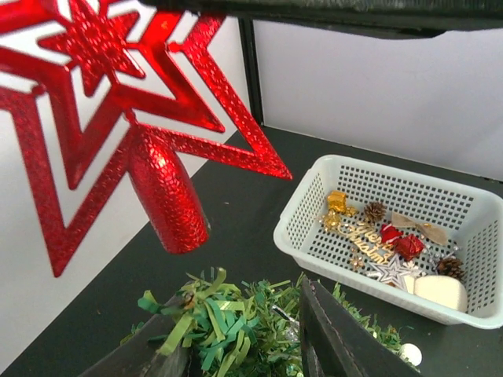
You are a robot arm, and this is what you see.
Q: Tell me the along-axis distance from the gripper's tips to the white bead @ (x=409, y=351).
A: 9 cm
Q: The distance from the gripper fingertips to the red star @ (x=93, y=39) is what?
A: 8 cm
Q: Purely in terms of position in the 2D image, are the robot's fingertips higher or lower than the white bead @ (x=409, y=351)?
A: Higher
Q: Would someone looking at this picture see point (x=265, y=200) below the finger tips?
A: No
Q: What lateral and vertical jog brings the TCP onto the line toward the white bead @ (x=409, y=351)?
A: Right: 12 cm; down: 14 cm
